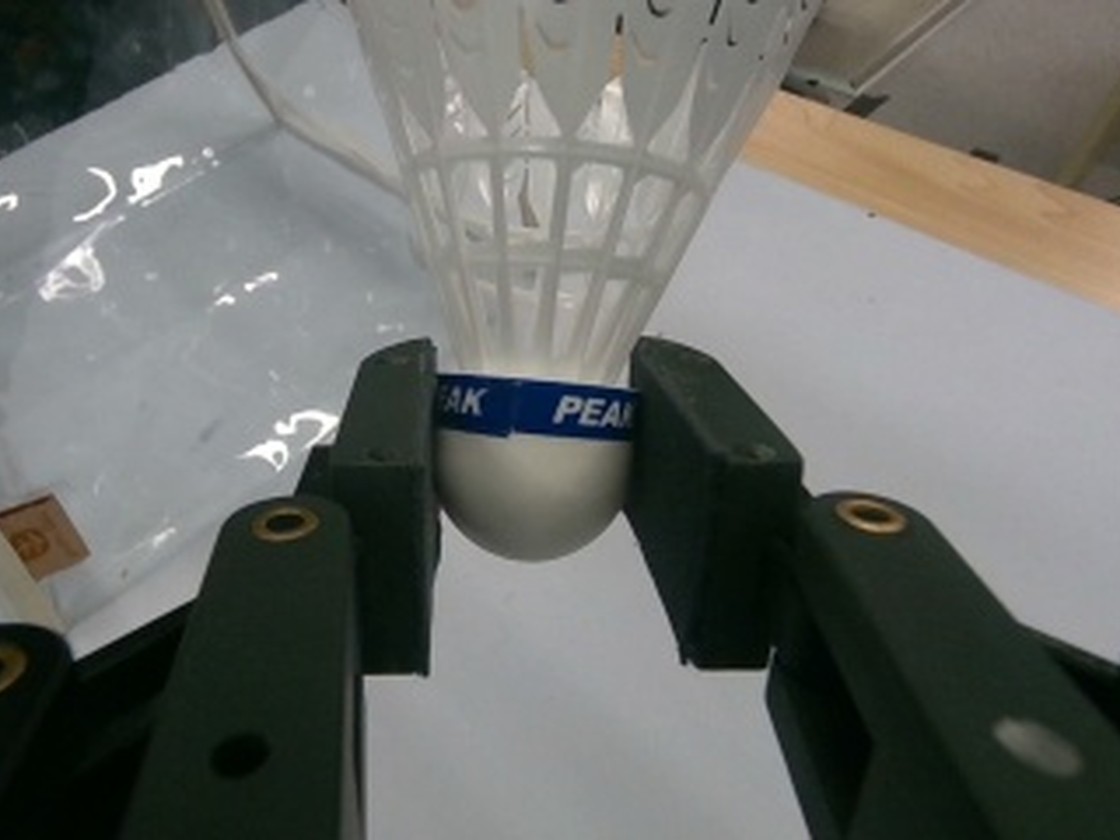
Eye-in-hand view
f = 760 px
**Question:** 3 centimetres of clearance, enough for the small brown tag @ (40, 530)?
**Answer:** Yes.

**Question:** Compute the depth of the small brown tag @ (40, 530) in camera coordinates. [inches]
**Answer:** 9.0 inches.

